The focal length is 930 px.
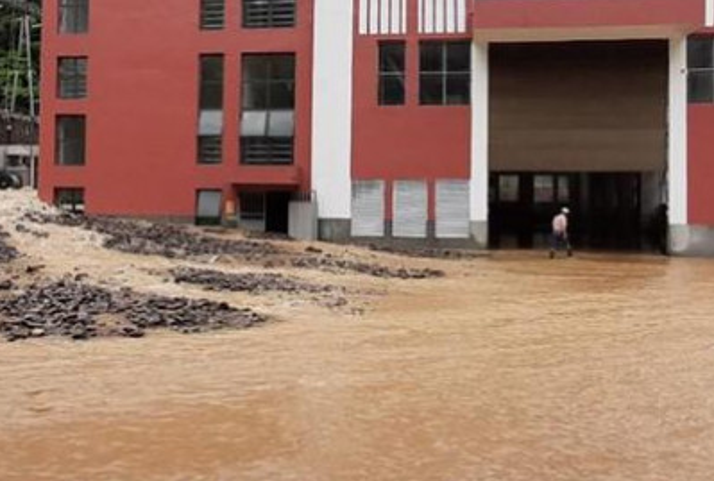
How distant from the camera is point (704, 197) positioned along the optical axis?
2377cm

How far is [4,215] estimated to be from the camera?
17027 mm

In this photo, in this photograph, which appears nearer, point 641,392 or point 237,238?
point 641,392

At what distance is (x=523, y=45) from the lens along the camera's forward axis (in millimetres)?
26465

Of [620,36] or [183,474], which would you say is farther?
[620,36]

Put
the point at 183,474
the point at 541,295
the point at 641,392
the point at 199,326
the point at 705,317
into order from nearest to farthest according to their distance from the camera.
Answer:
1. the point at 183,474
2. the point at 641,392
3. the point at 199,326
4. the point at 705,317
5. the point at 541,295

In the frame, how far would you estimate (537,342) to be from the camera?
30.2 ft

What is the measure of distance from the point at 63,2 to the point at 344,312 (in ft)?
67.1

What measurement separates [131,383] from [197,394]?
0.62m

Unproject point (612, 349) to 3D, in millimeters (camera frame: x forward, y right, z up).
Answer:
(8821, 2406, -1023)

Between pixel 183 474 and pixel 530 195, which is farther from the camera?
pixel 530 195

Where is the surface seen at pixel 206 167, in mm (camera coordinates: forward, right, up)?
(26275, -4259, 2083)

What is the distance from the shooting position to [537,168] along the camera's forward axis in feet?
89.4

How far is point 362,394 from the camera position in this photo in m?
6.32

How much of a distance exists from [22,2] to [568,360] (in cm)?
3988

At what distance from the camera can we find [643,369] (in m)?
7.68

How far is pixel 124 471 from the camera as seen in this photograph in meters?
4.45

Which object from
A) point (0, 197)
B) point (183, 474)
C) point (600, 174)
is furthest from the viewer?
point (600, 174)

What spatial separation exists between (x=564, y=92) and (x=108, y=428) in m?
23.2

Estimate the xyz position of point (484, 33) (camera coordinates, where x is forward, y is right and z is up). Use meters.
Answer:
(23.78, 3.28, 5.36)

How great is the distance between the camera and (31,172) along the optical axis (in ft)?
131

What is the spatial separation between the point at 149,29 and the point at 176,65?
1.39m

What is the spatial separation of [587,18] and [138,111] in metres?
12.8
